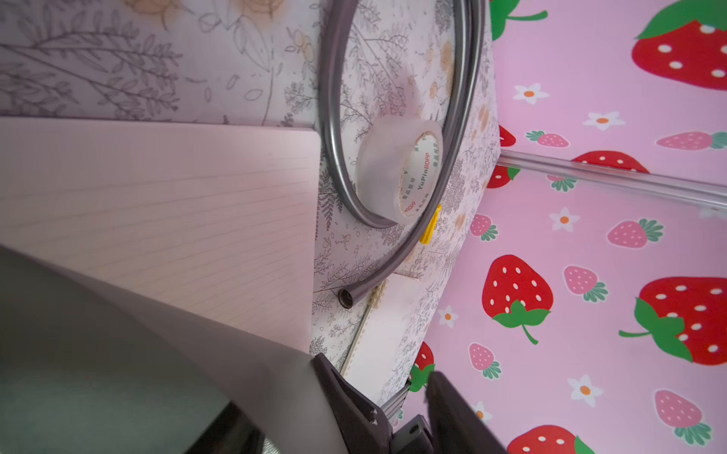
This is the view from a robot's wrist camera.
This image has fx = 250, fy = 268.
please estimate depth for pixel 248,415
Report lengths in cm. about 6.8 centimeters
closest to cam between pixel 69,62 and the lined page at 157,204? pixel 69,62
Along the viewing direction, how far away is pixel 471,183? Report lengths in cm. about 58.6 centimeters
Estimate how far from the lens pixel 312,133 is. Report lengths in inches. about 7.5 inches
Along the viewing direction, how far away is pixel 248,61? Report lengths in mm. about 142 millimeters
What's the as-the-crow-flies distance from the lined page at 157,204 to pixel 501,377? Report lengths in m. about 0.827 meters
